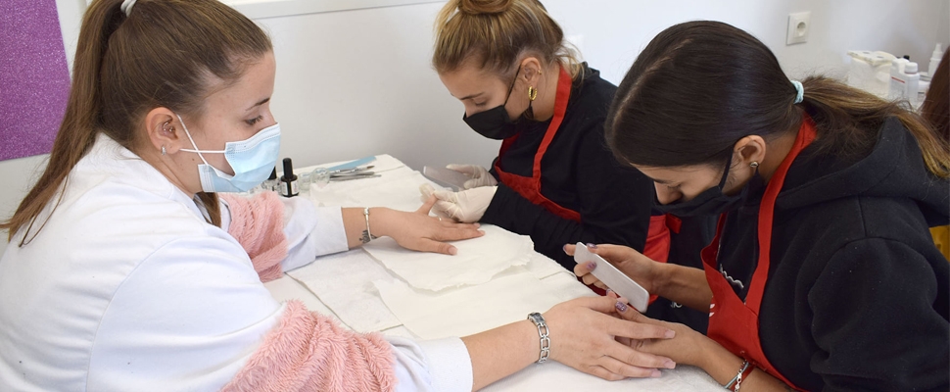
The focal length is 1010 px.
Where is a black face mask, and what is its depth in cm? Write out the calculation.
Location: (709, 199)
Opposite edges: (656, 210), (761, 180)
Size in pixels = √((761 − 656)² + (210 − 180)²) = 109 px
True size ≈ 14.5 cm
Depth = focal length × true size / size in pixels = 1010 × 14.5 / 109 = 134.4 cm
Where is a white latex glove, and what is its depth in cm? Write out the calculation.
Location: (460, 202)
Opposite edges: (422, 197), (490, 203)
Size in pixels = √((490 − 422)² + (203 − 197)²) = 68 px
True size ≈ 12.3 cm
Depth = focal length × true size / size in pixels = 1010 × 12.3 / 68 = 182.7 cm
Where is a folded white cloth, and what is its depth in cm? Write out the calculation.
Location: (459, 264)
Opposite edges: (375, 258), (532, 252)
Size in pixels = √((532 − 375)² + (258 − 252)²) = 157 px
True size ≈ 25.6 cm
Depth = focal length × true size / size in pixels = 1010 × 25.6 / 157 = 164.7 cm
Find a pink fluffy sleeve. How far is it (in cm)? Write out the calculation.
Location: (260, 230)
Opposite edges: (246, 198), (275, 278)
Size in pixels = √((275 − 246)² + (278 − 198)²) = 85 px
True size ≈ 14.0 cm
Depth = focal length × true size / size in pixels = 1010 × 14.0 / 85 = 166.4 cm
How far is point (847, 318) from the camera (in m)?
1.203
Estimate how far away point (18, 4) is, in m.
1.891
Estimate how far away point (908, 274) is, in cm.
117.3
